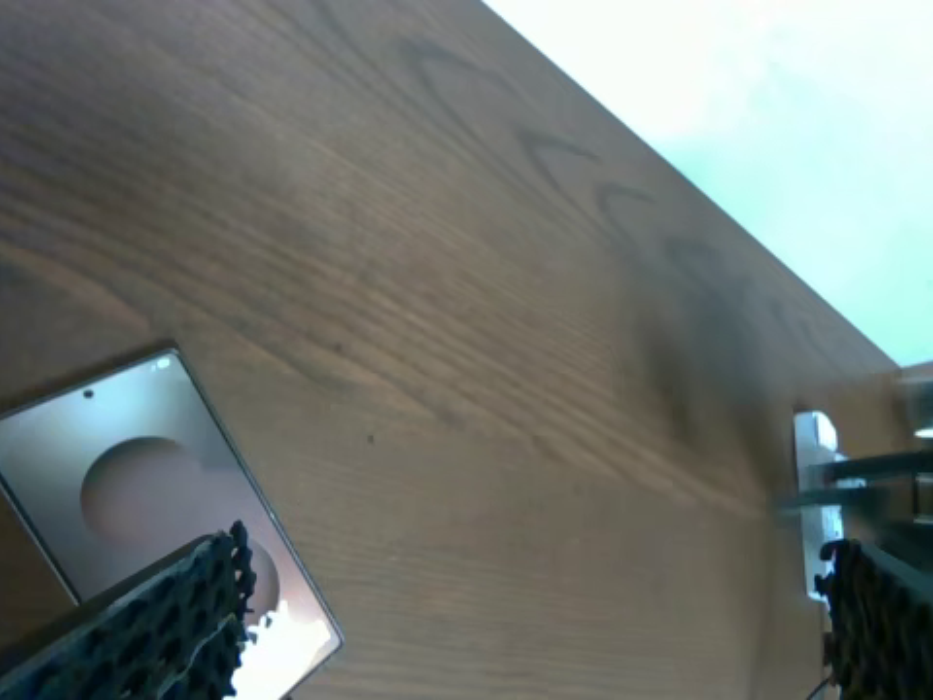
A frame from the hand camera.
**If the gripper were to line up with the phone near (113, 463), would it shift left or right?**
Left.

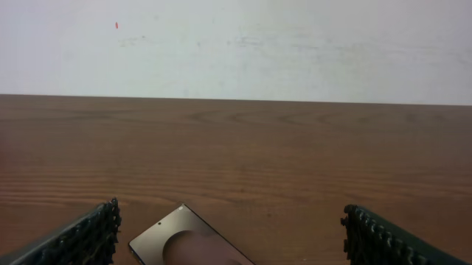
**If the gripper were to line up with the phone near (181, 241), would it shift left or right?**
Left.

